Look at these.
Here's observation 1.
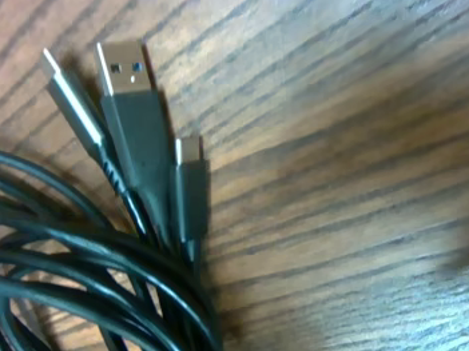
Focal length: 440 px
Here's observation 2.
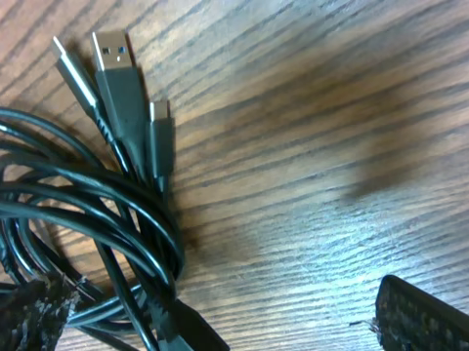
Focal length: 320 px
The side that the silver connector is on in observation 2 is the left.
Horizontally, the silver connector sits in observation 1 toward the left.
